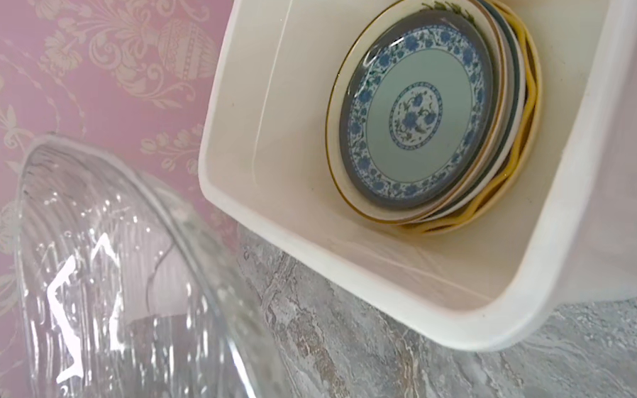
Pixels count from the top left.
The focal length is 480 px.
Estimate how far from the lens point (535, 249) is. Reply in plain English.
Relative to the camera, point (535, 249) sits at a depth of 18.1 centimeters.

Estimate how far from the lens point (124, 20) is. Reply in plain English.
Relative to the camera, point (124, 20) sits at a depth of 64.4 centimeters.

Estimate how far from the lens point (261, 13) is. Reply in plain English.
Relative to the camera, point (261, 13) sits at a depth of 42.7 centimeters.

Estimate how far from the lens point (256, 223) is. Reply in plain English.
Relative to the camera, point (256, 223) sits at a depth of 33.6 centimeters.

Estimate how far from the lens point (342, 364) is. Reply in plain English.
Relative to the camera, point (342, 364) sits at a depth of 50.3 centimeters.

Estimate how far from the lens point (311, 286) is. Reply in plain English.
Relative to the camera, point (311, 286) sits at a depth of 56.0 centimeters.

